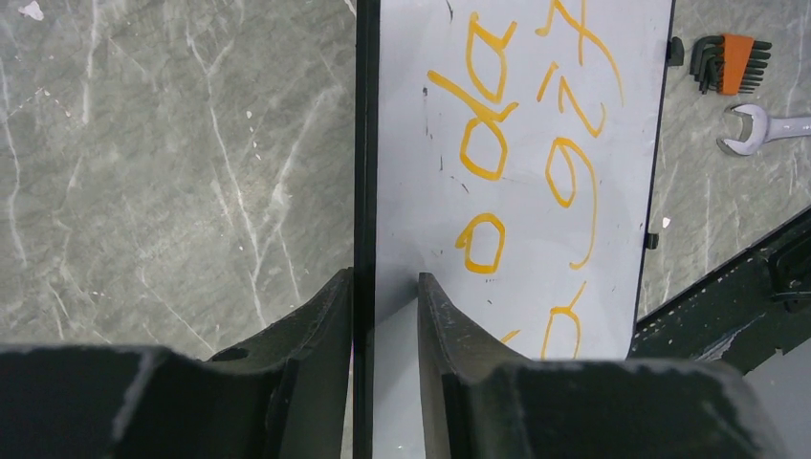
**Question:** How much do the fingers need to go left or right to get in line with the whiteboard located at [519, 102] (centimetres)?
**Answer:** right by 5.6

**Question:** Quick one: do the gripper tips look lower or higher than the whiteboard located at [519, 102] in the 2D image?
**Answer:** lower

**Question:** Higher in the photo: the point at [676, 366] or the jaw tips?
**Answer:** the jaw tips

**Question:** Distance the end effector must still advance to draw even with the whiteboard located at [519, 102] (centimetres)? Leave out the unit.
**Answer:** 7.9

